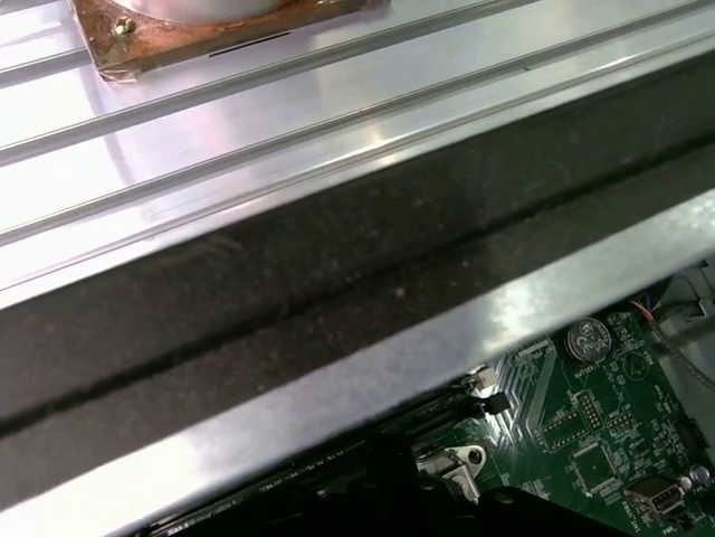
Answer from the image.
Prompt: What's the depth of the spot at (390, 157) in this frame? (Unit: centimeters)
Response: 22.1

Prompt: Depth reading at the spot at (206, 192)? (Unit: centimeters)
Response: 20.8

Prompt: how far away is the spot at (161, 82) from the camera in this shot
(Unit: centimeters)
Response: 21.7

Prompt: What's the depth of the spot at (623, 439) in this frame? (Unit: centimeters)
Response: 18.7

